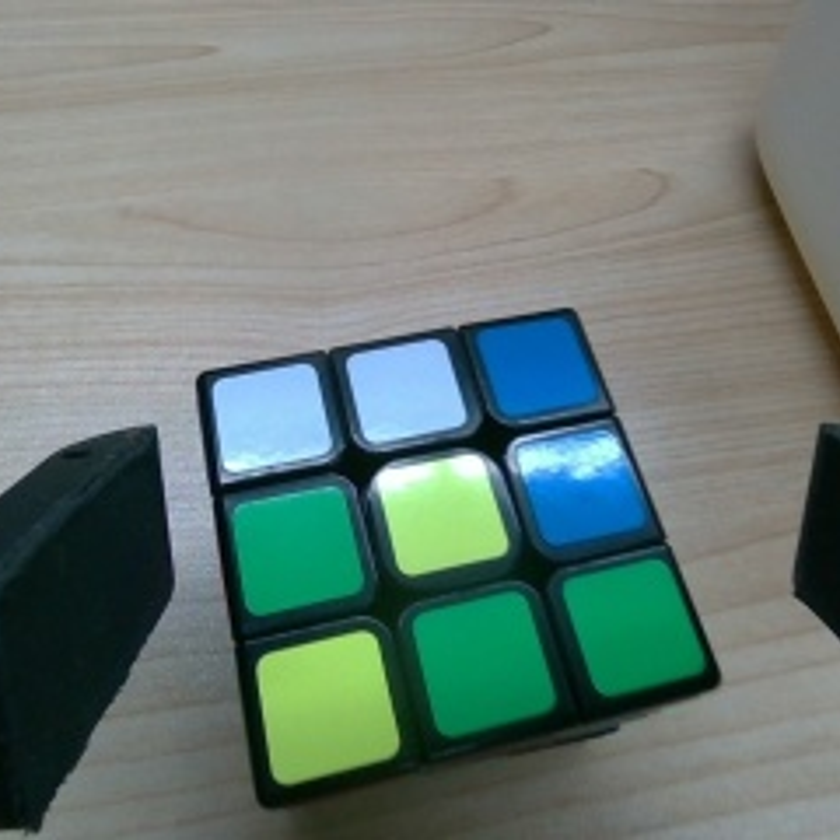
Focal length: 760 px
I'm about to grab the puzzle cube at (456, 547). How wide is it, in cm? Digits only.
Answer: 5.4
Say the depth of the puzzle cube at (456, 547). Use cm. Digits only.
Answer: 9.5
